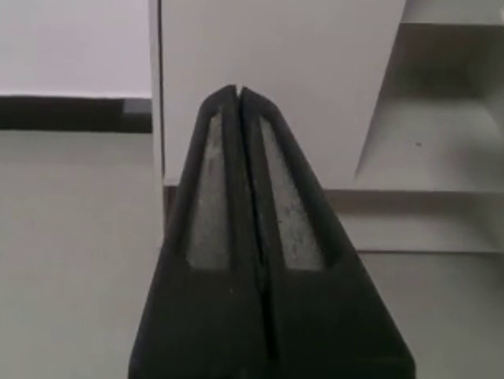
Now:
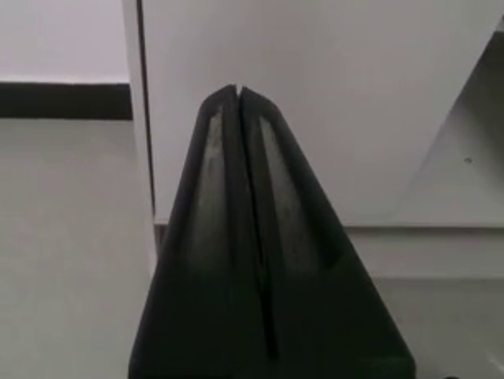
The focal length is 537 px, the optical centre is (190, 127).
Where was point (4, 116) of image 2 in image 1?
[37, 126]
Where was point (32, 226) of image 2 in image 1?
[61, 209]
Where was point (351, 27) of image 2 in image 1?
[307, 8]
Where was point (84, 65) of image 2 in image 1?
[107, 81]
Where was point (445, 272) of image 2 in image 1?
[406, 245]
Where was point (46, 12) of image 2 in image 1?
[80, 36]
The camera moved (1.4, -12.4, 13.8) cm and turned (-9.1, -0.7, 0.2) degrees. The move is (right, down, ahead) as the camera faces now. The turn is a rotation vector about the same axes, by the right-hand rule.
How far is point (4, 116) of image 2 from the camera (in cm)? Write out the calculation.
Same point in image 1: (37, 126)
Lens distortion: small
Corrected for the turn = (37, 126) rotated by (9.1, 0.7, -0.2) degrees = (42, 41)
Shift in y = 41 - 116 = -75 px
Pixels from centre = 41 - 127 = -86 px
Depth = (focal length × move down - pixels from centre × move ahead) / shift = (537 × (-12.4) - (-86) × 13.8) / (-75) = (-6658.8 - (-1186.8)) / (-75) = -5472 / (-75) = 73.0 cm
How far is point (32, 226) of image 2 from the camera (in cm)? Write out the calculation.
Same point in image 1: (61, 209)
Lens distortion: small
Corrected for the turn = (61, 209) rotated by (9.1, 0.7, -0.2) degrees = (70, 123)
Shift in y = 123 - 226 = -103 px
Pixels from centre = 123 - 127 = -4 px
Depth = (focal length × move down - pixels from centre × move ahead) / shift = (537 × (-12.4) - (-4) × 13.8) / (-103) = (-6658.8 - (-55.2)) / (-103) = -6603.6 / (-103) = 64.1 cm
